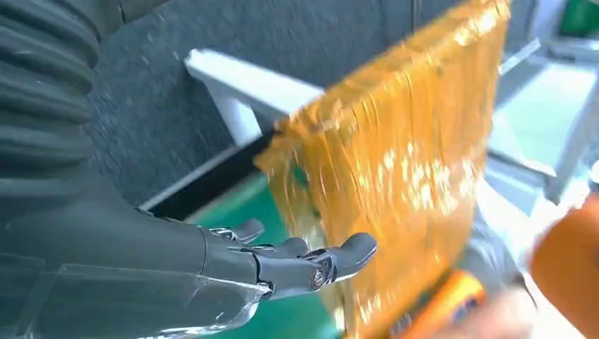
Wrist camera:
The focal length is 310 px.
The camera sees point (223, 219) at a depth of 20.2 cm.
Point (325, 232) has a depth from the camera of 26.5 cm.
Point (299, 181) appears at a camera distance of 22.8 cm.
